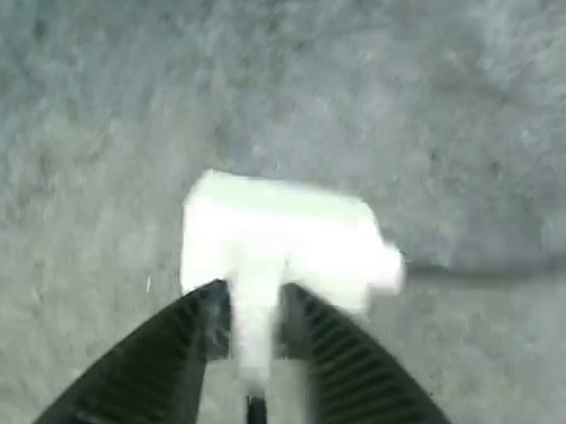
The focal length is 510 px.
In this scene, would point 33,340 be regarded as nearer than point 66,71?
No

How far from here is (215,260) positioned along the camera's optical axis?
5.45 inches

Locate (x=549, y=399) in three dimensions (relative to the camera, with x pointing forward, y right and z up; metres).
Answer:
(0.167, 0.087, -0.061)

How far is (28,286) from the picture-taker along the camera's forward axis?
0.161 meters

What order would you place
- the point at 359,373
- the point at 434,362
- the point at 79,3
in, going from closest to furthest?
1. the point at 359,373
2. the point at 79,3
3. the point at 434,362

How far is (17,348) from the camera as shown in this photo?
17.4cm

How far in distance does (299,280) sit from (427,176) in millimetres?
44

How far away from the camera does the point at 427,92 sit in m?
0.124

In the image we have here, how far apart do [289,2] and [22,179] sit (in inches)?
3.47

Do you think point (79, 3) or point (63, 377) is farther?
point (63, 377)

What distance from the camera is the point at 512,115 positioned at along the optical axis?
125 mm

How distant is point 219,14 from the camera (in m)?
0.119

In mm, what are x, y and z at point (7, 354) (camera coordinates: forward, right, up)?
(176, -95, -49)

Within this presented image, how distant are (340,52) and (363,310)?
77 mm

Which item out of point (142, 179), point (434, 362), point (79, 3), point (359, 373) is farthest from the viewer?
point (434, 362)

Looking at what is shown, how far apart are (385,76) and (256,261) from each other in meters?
0.056

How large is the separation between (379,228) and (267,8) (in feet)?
0.211

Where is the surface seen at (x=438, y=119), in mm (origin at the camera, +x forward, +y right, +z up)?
(127, 38, 23)

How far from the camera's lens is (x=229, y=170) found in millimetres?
138

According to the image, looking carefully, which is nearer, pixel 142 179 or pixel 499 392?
pixel 142 179

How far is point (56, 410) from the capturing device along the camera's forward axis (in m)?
0.083

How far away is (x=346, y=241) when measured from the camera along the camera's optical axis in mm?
136

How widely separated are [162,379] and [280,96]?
0.072 metres
